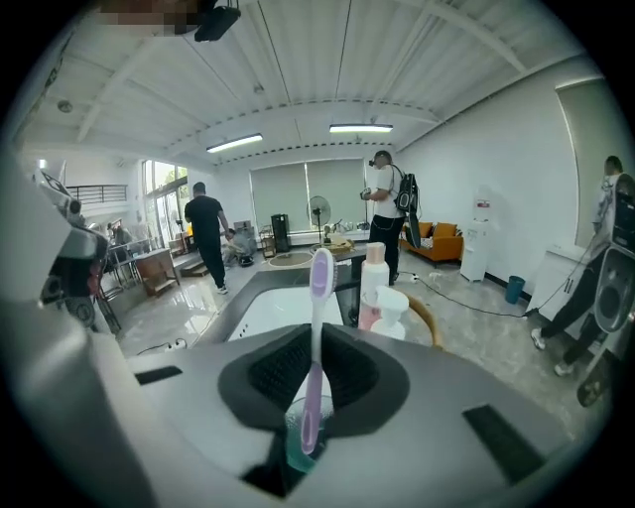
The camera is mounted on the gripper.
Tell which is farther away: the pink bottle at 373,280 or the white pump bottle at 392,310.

the pink bottle

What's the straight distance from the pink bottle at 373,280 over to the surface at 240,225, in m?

4.827 m

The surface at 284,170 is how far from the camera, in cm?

402.1 cm

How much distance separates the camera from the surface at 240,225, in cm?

430.4 cm

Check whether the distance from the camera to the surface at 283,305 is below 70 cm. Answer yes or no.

yes

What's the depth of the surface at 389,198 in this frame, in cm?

156.5 cm

